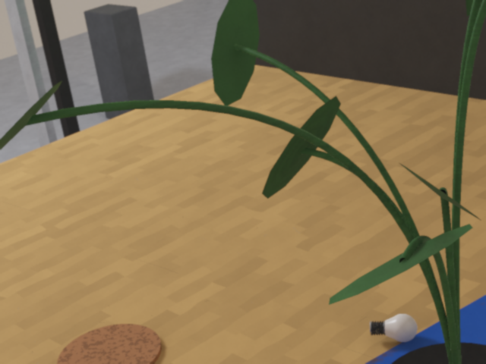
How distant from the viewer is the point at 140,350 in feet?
2.504

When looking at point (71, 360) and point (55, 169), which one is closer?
point (71, 360)

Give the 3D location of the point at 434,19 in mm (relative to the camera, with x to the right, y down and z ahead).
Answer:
(258, -219, 1225)

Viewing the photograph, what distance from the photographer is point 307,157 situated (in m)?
0.539

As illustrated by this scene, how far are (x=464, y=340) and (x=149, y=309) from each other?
284 millimetres

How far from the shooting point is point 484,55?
1.189 m

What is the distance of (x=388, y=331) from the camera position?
2.366 feet

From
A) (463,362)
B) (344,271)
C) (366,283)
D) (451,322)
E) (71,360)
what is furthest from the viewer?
(344,271)

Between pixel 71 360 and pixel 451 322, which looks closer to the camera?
pixel 451 322

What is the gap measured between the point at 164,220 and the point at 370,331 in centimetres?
34.7

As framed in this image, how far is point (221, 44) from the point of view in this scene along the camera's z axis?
0.623 meters

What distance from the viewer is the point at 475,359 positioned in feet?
1.814

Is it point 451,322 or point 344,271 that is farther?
point 344,271

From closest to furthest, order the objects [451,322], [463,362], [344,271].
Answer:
[451,322], [463,362], [344,271]

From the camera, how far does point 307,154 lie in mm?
522

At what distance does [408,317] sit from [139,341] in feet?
0.748

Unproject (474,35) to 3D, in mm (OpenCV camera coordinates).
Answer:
(116, -74, 457)

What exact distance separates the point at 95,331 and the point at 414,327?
279 mm

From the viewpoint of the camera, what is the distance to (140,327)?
0.798 m

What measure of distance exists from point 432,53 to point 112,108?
3.000 feet

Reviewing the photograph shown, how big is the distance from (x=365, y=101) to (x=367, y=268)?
0.475m

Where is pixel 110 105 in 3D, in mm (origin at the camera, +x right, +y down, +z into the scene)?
(-59, -34, 404)

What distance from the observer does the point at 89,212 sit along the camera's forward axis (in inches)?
41.57
